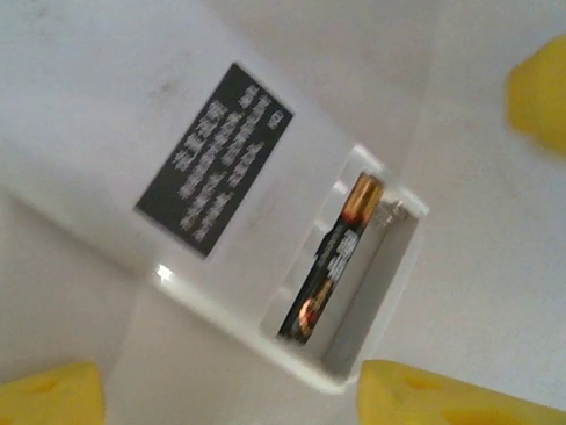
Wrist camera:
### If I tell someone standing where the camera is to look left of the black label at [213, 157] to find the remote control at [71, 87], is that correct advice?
yes

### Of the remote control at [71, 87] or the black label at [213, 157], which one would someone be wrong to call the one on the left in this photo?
the black label

